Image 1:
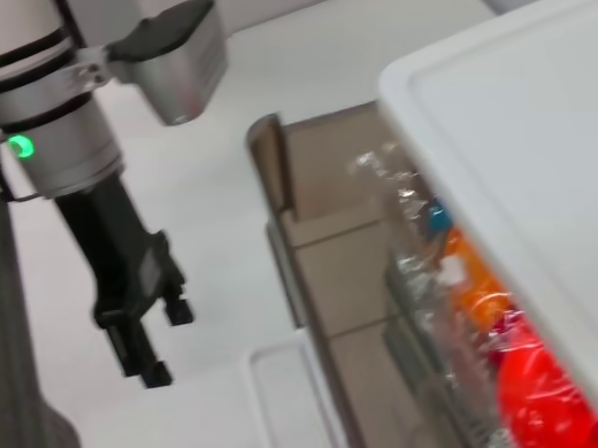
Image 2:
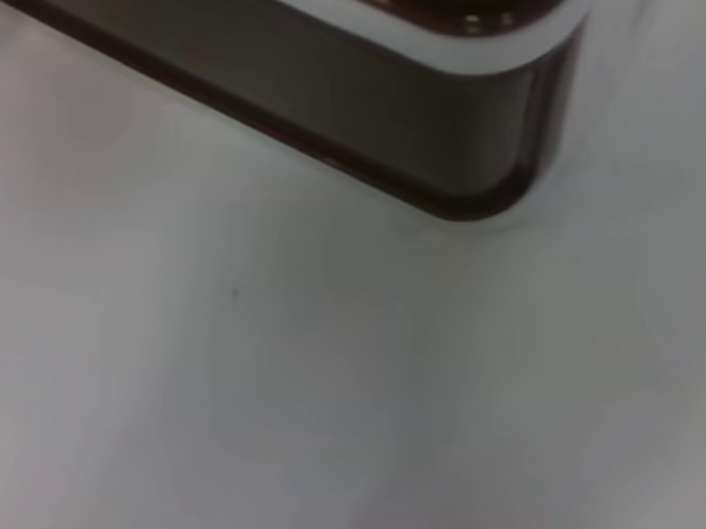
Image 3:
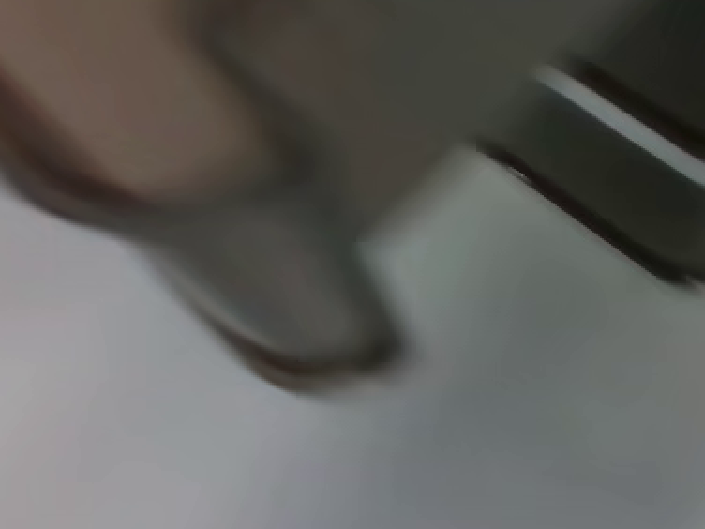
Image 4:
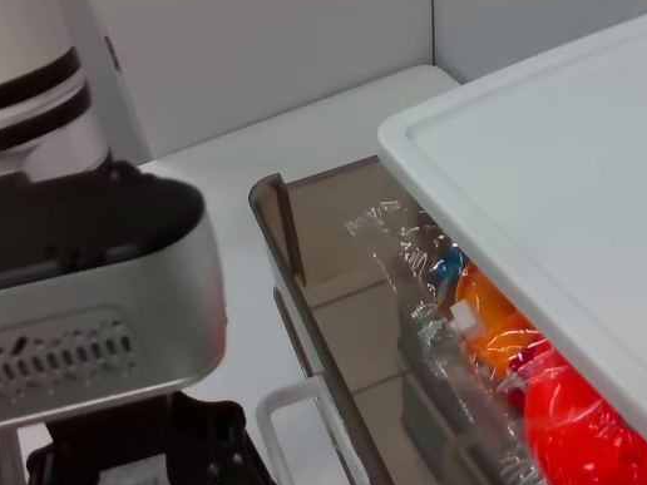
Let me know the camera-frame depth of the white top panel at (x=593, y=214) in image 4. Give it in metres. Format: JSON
{"result_m": 0.345}

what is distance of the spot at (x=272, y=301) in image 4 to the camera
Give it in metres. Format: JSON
{"result_m": 0.695}

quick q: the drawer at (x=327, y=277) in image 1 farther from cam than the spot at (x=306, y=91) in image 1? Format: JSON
{"result": false}

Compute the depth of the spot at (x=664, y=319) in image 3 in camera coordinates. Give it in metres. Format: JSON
{"result_m": 0.363}

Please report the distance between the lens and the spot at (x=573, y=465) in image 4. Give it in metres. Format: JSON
{"result_m": 0.322}

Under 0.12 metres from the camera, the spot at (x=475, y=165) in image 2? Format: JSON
{"result": false}

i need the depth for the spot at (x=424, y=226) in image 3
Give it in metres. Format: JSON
{"result_m": 0.380}

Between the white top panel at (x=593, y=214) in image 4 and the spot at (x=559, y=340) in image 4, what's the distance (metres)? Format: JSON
{"result_m": 0.071}

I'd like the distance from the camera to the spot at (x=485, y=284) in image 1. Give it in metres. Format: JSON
{"result_m": 0.351}

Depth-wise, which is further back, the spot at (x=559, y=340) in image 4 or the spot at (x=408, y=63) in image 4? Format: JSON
{"result": "spot at (x=408, y=63) in image 4"}

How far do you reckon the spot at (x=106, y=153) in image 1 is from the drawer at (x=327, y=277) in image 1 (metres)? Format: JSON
{"result_m": 0.148}

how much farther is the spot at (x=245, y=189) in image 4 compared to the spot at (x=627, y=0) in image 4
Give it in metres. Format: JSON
{"result_m": 0.187}

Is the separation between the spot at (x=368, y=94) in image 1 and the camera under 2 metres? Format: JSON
{"result": true}

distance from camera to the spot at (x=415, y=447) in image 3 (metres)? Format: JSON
{"result_m": 0.366}

